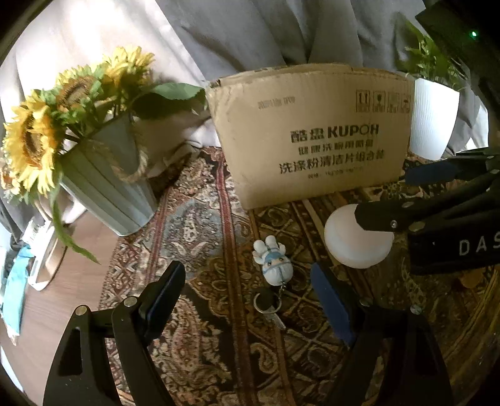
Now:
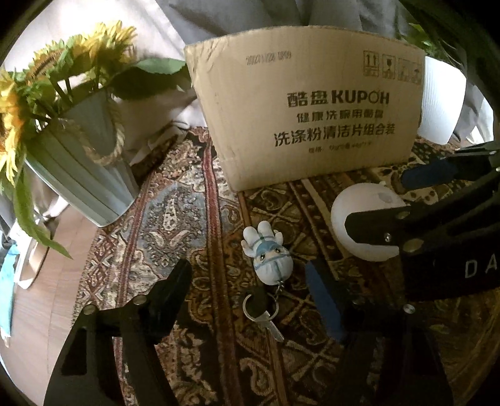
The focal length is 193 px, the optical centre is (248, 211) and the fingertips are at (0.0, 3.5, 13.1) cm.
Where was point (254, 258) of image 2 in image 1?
[263, 265]
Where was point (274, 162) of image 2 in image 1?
[279, 186]
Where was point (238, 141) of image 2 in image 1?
[251, 169]
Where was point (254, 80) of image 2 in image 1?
[264, 121]
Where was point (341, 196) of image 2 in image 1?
[334, 214]
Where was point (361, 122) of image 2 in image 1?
[353, 151]
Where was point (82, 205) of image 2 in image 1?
[107, 217]
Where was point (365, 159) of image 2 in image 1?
[357, 181]
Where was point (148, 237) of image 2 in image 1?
[170, 247]
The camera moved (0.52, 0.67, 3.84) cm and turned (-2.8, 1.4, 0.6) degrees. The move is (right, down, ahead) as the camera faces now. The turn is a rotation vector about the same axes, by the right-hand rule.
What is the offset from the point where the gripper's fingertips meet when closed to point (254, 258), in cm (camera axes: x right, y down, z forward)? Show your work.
Same point in image 1: (263, 265)
Lens distortion: small
With the camera's turn undone = (263, 265) rotated by (2.8, -1.4, -0.6) degrees = (259, 255)
Disparity in x = 259 - 254 = 5 px, too small to triangulate
Estimated depth ≈ 12.6 cm
Right of the camera = (x - centre x) · depth / focal length = (254 - 248) · 12.6 / 193 = 0.4 cm
Down from the camera = (y - centre y) · depth / focal length = (258 - 211) · 12.6 / 193 = 3.1 cm
Offset = (right, down, depth) - fingertips = (0.4, 3.1, 12.6) - (0.0, 3.5, 13.1) = (0.4, -0.4, -0.5) cm
Would closing now pinch that exact spot? yes
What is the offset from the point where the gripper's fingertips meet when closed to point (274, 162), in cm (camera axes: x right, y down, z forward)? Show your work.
Same point in image 1: (279, 186)
Lens distortion: too large to triangulate
Estimated depth ≈ 17.4 cm
Right of the camera ≈ 2.4 cm
Down from the camera ≈ -4.6 cm
Offset = (right, down, depth) - fingertips = (2.4, -4.6, 17.4) - (0.0, 3.5, 13.1) = (2.4, -8.1, 4.3) cm
Would closing now pinch that exact spot? no
